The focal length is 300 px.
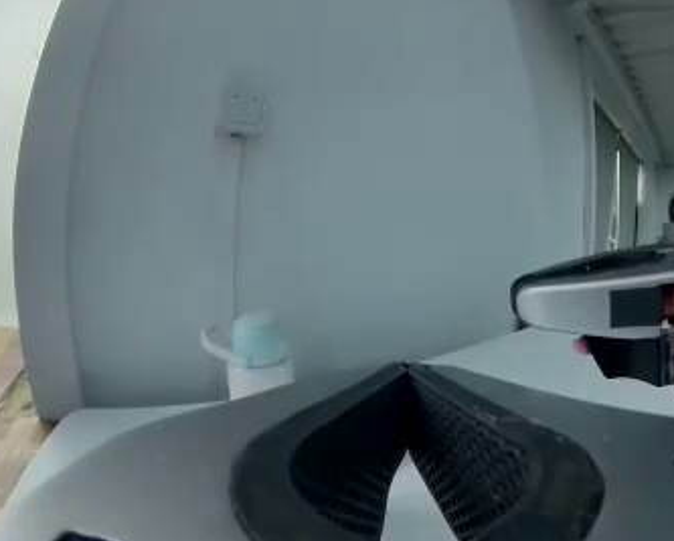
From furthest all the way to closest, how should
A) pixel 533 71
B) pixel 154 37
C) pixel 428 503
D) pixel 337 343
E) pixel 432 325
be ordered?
pixel 533 71 > pixel 432 325 > pixel 337 343 > pixel 154 37 > pixel 428 503

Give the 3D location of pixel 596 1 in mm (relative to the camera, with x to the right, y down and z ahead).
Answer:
(1573, -1667, 1013)

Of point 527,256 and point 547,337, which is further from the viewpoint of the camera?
point 527,256

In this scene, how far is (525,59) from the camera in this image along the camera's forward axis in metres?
0.921

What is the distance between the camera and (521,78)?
0.914 m

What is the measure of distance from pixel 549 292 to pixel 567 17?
213.7 centimetres

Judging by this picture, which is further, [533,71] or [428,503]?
[533,71]

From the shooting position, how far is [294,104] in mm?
556

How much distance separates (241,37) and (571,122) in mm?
1688

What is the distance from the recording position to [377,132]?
654 mm

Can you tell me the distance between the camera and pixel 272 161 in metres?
0.561

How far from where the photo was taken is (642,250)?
0.134 m

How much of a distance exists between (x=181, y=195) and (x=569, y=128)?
1.767 metres

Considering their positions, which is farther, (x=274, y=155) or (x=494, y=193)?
(x=494, y=193)

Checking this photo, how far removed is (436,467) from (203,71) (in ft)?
2.039

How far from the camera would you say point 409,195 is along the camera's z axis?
72.8 centimetres

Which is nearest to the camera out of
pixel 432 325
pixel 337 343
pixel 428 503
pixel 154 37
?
pixel 428 503

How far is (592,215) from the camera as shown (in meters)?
1.428

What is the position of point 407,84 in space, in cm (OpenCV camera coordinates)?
(16.8, -47.2, 66.8)

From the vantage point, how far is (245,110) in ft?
1.647

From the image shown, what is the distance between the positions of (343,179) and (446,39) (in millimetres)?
572

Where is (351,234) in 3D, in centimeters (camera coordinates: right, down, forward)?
(3.0, -7.9, 66.9)

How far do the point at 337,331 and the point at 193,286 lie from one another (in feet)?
1.024
